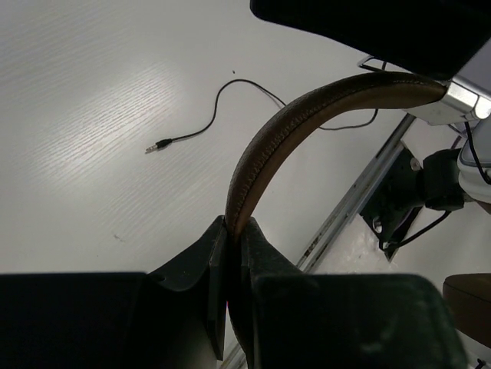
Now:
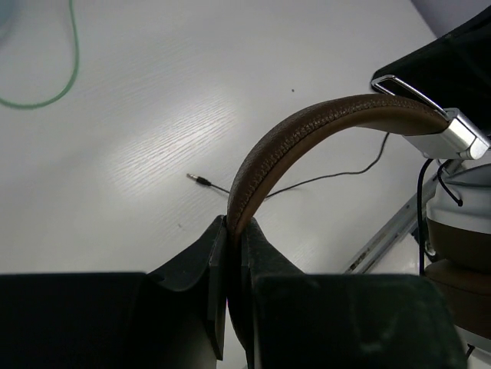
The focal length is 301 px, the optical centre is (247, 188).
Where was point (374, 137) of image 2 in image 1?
hidden
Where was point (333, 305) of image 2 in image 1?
on the gripper
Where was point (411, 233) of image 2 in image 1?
[359, 213]
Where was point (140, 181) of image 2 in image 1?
[61, 188]
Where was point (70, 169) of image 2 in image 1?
out of view
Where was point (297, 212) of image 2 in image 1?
hidden
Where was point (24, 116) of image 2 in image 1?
out of view
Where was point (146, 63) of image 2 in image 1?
[52, 39]
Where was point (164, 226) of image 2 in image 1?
[97, 237]
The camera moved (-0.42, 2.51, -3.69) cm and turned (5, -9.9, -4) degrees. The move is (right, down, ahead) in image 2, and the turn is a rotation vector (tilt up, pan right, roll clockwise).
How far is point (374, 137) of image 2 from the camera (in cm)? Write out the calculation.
In image 1: hidden, so can't triangulate
Depth: about 52.4 cm
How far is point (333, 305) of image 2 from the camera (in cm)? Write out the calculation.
In image 1: it moves with the camera, so can't triangulate
Depth: about 3.2 cm
